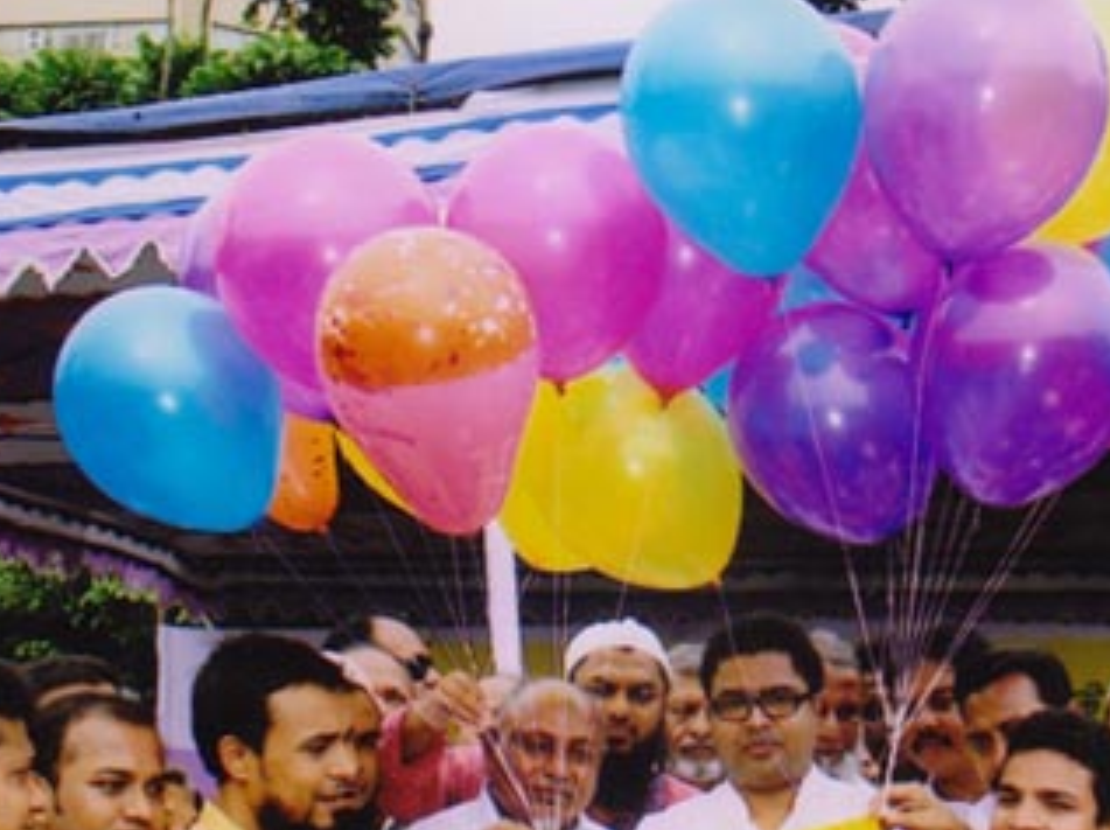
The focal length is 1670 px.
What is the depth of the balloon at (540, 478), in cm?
316.2
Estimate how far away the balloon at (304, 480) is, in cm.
347.1
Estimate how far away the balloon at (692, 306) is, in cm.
293.0
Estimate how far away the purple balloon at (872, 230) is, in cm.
278.7
